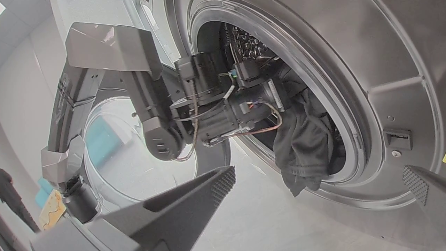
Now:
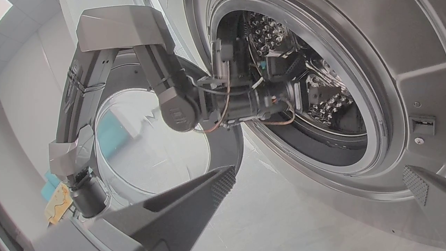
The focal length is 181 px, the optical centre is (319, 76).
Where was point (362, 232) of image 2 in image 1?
[352, 237]
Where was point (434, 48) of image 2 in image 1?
[404, 62]
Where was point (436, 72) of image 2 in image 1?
[407, 86]
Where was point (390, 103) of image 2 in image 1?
[365, 116]
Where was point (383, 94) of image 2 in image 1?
[357, 107]
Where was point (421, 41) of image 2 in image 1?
[390, 56]
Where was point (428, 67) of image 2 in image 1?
[399, 82]
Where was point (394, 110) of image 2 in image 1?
[370, 123]
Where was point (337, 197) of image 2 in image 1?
[325, 204]
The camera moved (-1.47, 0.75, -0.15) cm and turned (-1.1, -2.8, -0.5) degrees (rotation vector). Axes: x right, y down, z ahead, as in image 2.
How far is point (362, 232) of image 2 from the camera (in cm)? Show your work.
In image 1: (352, 237)
Lens distortion: too large to triangulate
Depth by eye: about 40.4 cm
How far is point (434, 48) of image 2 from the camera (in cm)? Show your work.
In image 1: (404, 62)
Lens distortion: too large to triangulate
Depth by eye: about 9.2 cm
